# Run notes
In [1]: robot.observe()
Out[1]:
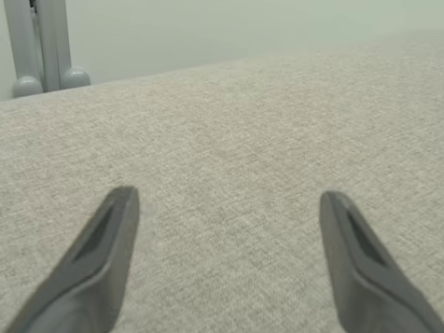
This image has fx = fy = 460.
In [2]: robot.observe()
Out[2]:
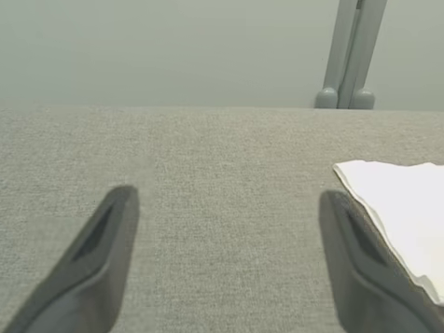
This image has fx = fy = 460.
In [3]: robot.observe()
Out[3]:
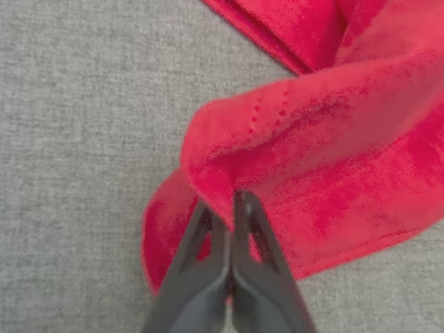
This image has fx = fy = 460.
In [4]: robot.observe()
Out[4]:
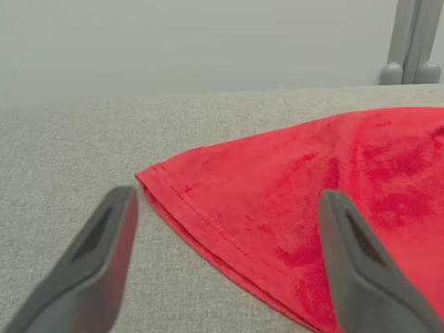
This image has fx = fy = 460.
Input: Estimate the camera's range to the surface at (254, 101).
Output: Somewhere near 17.4 inches.
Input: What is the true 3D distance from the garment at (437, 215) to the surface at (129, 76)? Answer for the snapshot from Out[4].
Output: The distance is about 26.7 inches.
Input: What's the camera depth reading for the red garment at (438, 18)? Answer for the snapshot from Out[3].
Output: 4.8 inches from the camera.
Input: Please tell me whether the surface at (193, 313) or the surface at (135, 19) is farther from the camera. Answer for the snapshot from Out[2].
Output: The surface at (135, 19), by depth.
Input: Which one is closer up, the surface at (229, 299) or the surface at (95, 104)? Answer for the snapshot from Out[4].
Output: The surface at (229, 299), by the look of it.
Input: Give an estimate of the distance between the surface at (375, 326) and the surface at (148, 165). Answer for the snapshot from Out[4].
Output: Around 11.2 inches, point to point.
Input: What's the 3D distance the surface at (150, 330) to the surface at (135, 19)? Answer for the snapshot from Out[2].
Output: Best guess: 23.7 inches.
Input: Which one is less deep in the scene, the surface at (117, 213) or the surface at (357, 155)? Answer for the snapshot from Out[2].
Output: It looks like the surface at (117, 213) is nearer.
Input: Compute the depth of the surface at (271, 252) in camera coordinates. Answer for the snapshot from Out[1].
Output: Approximately 6.2 inches.
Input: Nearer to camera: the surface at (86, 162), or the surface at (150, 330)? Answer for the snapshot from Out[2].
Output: It's the surface at (150, 330).
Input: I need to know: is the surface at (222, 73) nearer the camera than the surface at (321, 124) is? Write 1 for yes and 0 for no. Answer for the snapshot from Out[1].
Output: 0
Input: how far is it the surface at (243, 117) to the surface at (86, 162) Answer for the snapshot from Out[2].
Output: Roughly 6.1 inches in a straight line.
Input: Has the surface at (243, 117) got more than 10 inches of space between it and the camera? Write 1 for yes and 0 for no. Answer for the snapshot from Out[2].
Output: 1
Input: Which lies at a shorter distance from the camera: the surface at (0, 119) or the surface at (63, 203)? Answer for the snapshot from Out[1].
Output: The surface at (63, 203), by the look of it.
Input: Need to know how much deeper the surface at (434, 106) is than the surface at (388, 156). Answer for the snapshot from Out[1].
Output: It's 2.5 inches deeper.
